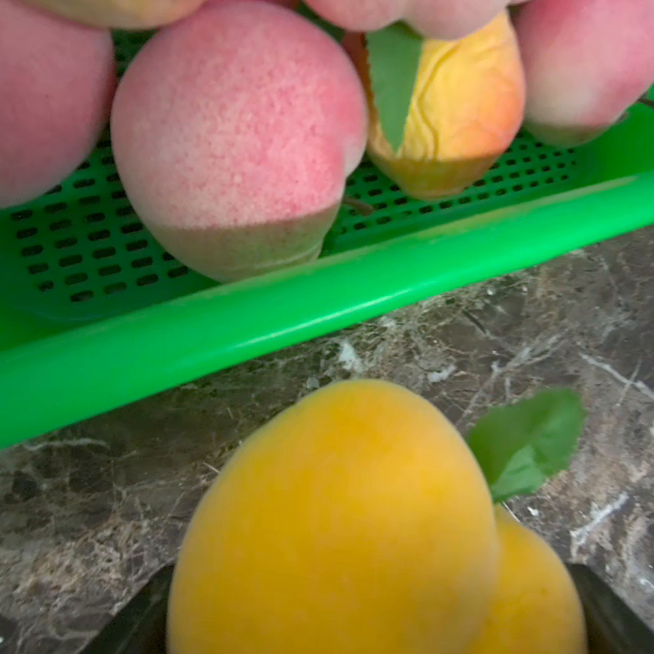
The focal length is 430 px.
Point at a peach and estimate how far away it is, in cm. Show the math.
Position in the image: (238, 106)
Edge pixels: (178, 258), (290, 11)
Size in the image = sqrt((290 - 178)^2 + (258 - 11)^2) = 271 px
True size ≈ 7.6 cm
Depth = focal length * true size / size in the image = 430 * 7.6 / 271 = 12.1 cm
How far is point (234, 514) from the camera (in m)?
0.070
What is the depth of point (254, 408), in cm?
18.0
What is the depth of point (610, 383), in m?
0.240
